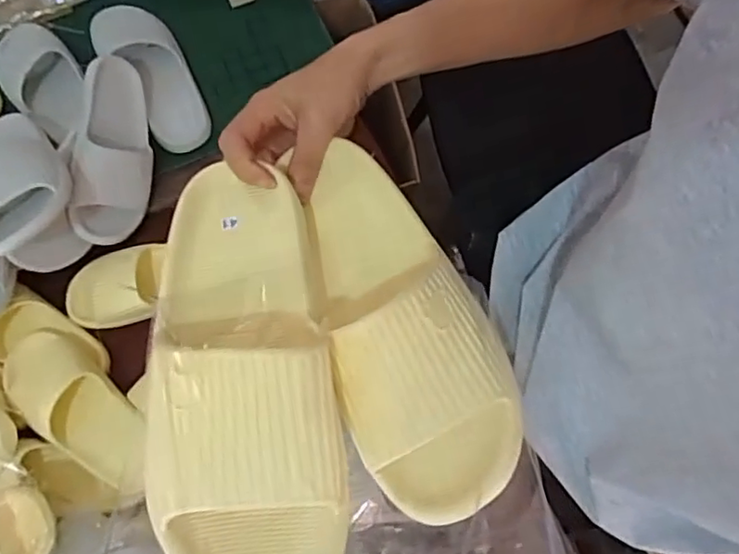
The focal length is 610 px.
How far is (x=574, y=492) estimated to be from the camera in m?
0.410

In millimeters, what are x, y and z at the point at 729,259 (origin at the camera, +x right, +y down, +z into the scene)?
(148, -7, 249)

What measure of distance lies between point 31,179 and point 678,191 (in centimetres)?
71.5

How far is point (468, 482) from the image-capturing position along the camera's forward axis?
1.149 ft

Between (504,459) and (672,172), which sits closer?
(672,172)

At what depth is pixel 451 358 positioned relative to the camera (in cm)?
34.3

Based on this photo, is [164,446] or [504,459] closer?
[164,446]

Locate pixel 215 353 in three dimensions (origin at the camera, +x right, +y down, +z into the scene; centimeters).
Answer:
(-7.6, 3.8, 30.0)

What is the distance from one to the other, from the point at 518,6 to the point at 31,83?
0.781 meters

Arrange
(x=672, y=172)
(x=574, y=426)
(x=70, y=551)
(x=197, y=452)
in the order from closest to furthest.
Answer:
(x=672, y=172) → (x=197, y=452) → (x=574, y=426) → (x=70, y=551)

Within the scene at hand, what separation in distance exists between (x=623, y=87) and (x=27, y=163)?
0.782m

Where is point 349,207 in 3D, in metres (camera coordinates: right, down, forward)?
(-0.014, -0.049, 0.423)

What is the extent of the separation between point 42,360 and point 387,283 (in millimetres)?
594

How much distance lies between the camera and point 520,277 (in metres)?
0.456

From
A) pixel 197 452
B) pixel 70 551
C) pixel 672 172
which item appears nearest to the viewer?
pixel 672 172

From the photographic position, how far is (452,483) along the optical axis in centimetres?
35.0

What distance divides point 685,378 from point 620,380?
0.181 feet

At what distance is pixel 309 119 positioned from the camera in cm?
42.6

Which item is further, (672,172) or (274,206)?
(274,206)

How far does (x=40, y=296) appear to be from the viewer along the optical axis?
0.858 meters

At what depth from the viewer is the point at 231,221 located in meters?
0.397

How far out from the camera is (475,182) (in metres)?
0.887

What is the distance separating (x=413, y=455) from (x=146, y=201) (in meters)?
0.672
